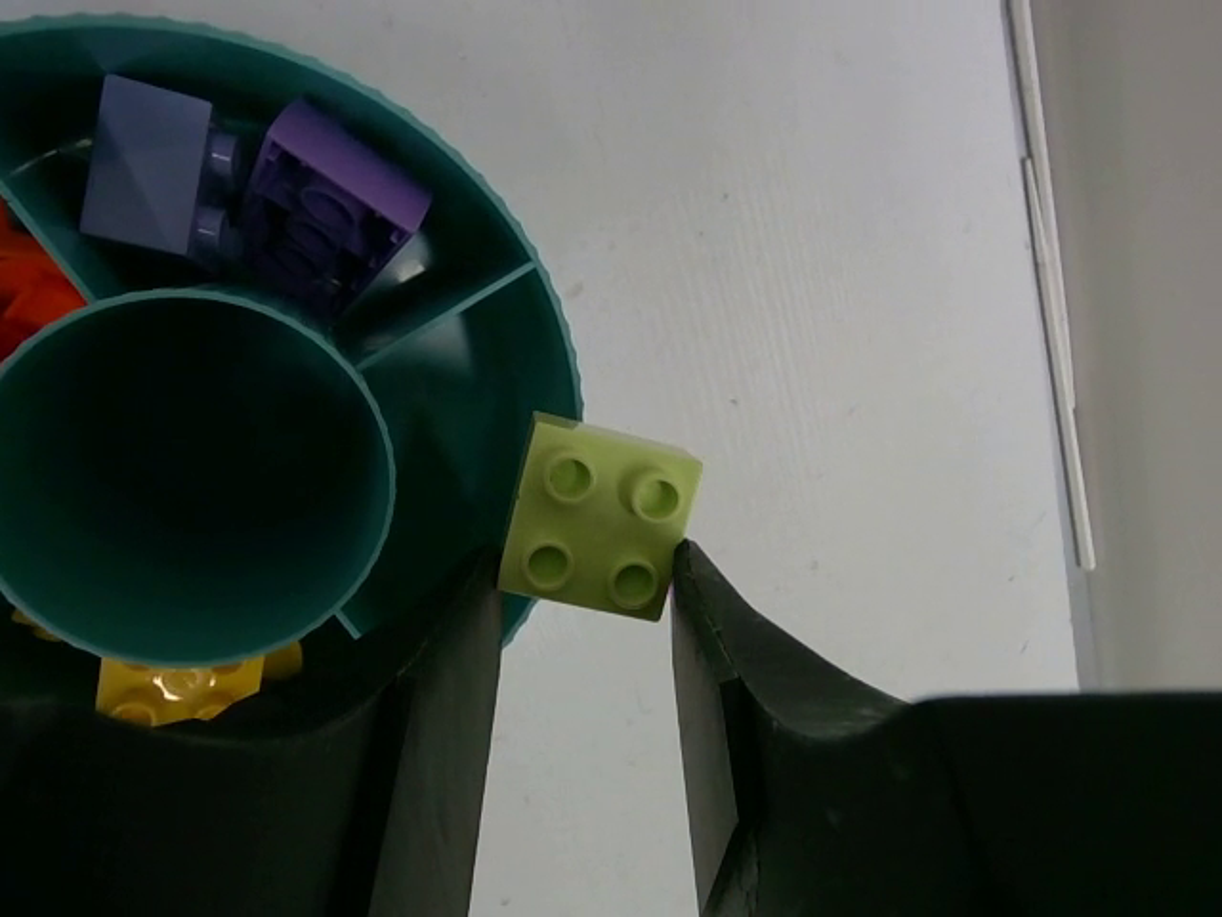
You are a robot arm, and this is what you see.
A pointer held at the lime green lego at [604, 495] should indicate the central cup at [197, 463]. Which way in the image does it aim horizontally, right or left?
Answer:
left
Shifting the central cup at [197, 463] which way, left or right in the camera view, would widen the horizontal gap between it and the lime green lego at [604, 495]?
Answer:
left
